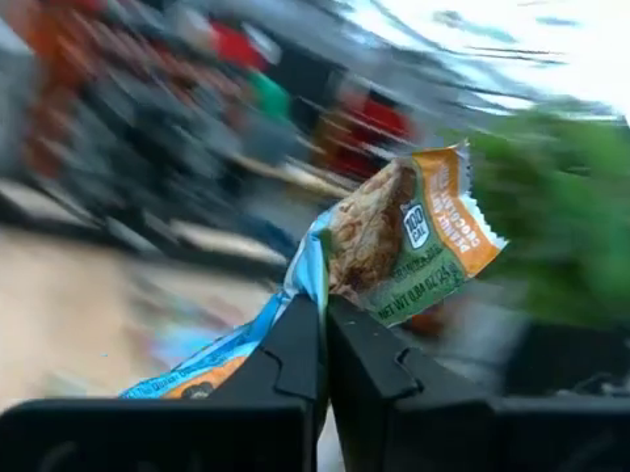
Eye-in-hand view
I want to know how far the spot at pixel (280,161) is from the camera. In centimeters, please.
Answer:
226.6
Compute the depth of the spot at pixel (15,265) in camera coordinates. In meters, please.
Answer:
0.540
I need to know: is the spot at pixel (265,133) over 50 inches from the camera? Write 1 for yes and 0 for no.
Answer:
1
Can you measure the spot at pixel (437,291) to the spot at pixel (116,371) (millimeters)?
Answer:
444
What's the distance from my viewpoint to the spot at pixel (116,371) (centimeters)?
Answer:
45.1
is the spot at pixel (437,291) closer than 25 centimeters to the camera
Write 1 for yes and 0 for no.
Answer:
1
